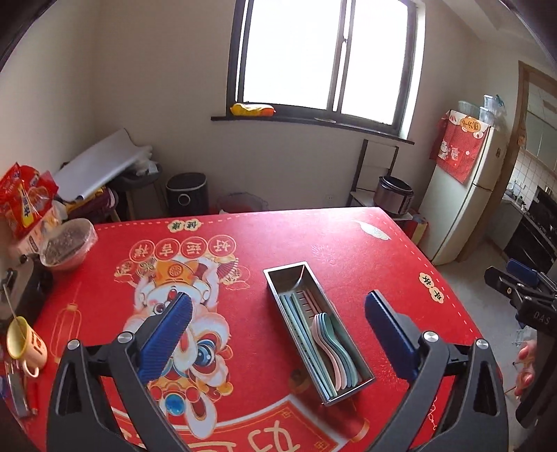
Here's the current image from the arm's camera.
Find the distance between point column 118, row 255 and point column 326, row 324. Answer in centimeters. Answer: approx 52.3 centimeters
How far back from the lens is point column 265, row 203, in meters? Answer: Approximately 1.390 meters.
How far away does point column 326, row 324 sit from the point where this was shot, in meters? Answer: Somewhere near 0.343 meters.
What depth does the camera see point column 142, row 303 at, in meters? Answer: Approximately 0.363 meters.
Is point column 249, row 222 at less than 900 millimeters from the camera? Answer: yes
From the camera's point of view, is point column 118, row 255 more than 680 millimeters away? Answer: no
